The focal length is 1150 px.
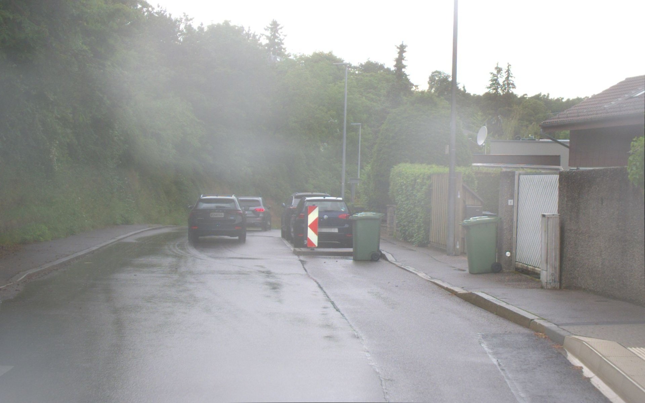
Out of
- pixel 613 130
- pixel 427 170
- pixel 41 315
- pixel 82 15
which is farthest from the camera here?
pixel 613 130

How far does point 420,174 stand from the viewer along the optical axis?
31735 millimetres

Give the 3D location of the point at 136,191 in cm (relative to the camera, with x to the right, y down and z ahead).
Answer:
(-891, -26, 5576)

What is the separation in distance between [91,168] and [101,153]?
2929mm

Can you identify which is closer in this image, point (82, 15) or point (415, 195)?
point (82, 15)

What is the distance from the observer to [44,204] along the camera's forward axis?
31212mm

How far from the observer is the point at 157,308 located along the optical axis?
15.1 meters

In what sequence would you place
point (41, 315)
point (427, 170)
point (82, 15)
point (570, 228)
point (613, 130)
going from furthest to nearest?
point (613, 130)
point (427, 170)
point (82, 15)
point (570, 228)
point (41, 315)

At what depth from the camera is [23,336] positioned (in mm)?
11643

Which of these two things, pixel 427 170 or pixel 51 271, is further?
pixel 427 170

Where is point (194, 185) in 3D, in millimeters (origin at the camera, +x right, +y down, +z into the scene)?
(-8417, -811, 77036)

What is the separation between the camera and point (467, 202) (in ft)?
86.6

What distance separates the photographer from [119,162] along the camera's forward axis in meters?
49.1

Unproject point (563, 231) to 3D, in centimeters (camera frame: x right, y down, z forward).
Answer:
(370, 52, 1753)

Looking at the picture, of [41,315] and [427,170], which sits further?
[427,170]

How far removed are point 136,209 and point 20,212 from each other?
21.1 m

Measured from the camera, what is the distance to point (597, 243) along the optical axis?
647 inches

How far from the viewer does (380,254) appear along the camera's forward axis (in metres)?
26.2

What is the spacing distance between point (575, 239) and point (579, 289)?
82 centimetres

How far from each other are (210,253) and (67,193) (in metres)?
10.4

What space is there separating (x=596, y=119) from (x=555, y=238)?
22.7 metres

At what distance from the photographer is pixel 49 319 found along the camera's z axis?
1329 cm

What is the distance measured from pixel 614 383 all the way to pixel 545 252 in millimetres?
11421
